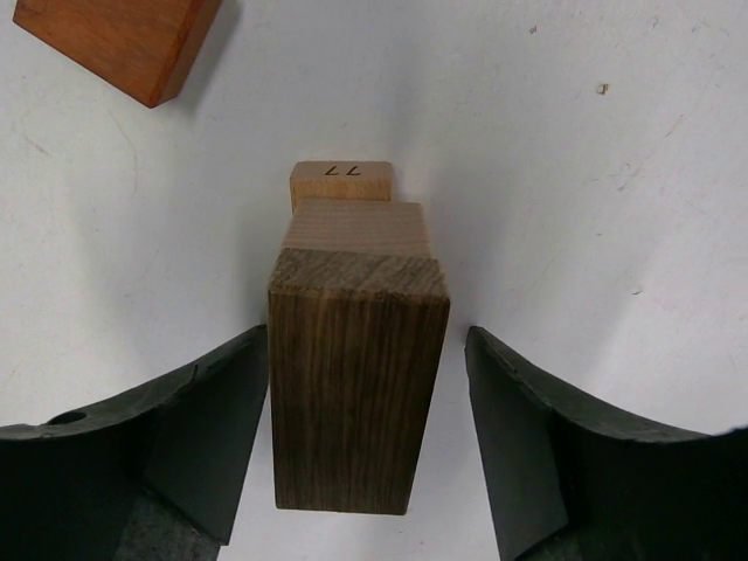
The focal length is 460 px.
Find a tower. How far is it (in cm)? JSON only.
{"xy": [357, 386], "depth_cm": 8.4}
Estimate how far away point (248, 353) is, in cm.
12.8
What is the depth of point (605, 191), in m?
0.12
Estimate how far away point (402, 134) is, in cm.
11.7
